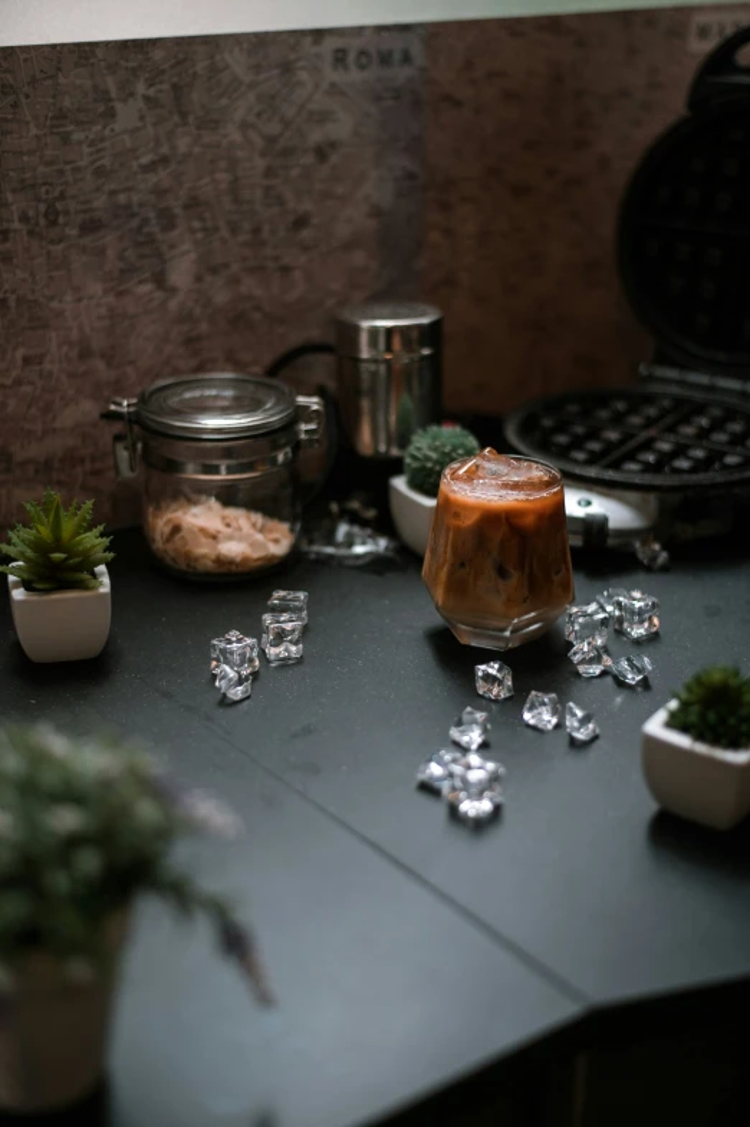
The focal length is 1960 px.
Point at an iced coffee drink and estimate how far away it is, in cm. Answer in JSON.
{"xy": [499, 549], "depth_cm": 108.6}
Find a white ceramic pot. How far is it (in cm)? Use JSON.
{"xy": [62, 620], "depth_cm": 109.4}
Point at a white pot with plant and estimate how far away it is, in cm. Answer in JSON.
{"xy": [424, 480], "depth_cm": 121.9}
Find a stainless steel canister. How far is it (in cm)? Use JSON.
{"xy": [388, 373], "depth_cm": 127.5}
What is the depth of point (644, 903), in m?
0.927
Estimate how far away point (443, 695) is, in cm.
107.9
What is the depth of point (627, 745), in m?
1.032
